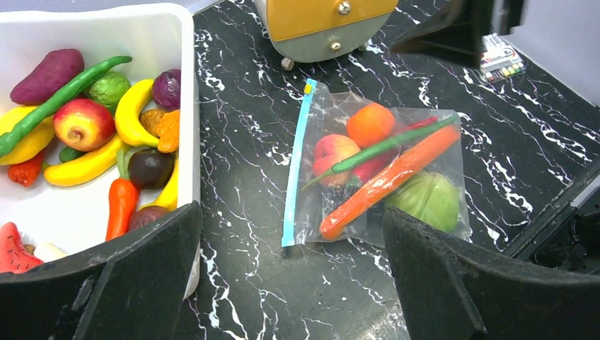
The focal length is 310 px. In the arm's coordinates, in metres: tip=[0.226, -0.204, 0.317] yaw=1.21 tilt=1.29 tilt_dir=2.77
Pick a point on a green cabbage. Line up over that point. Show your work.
Green cabbage: at (428, 196)
Going straight down, the gripper lands at: (283, 275)
Error right in the image ≈ 0.188 m
Error up in the image ≈ 0.092 m
Image right, in the arm's axes = (cos(yaw), sin(yaw)) = (cos(1.21), sin(1.21)) = (0.353, 0.936)
Image up, in the arm's axes = (-sin(yaw), cos(yaw)) = (-0.936, 0.353)
Move = error right * image right + error up * image up = 0.188 * (0.353, 0.936) + 0.092 * (-0.936, 0.353) = (-0.020, 0.208) m
Target = tip + move = (0.226, -0.204) + (-0.020, 0.208) = (0.206, 0.004) m
Length of the move = sqrt((-0.020)^2 + 0.208^2) = 0.209 m
Lined up to begin with (within 0.02 m)? 0.209 >= 0.02, so no
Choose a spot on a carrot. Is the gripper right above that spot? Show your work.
Carrot: at (419, 156)
Going straight down, the gripper lands at: (283, 275)
Error right in the image ≈ 0.173 m
Error up in the image ≈ 0.138 m
Image right, in the arm's axes = (cos(yaw), sin(yaw)) = (cos(1.21), sin(1.21)) = (0.353, 0.936)
Image up, in the arm's axes = (-sin(yaw), cos(yaw)) = (-0.936, 0.353)
Move = error right * image right + error up * image up = 0.173 * (0.353, 0.936) + 0.138 * (-0.936, 0.353) = (-0.068, 0.211) m
Target = tip + move = (0.226, -0.204) + (-0.068, 0.211) = (0.158, 0.007) m
Length of the move = sqrt((-0.068)^2 + 0.211^2) = 0.222 m
Lined up (within 0.02 m)? 0.222 >= 0.02, so no
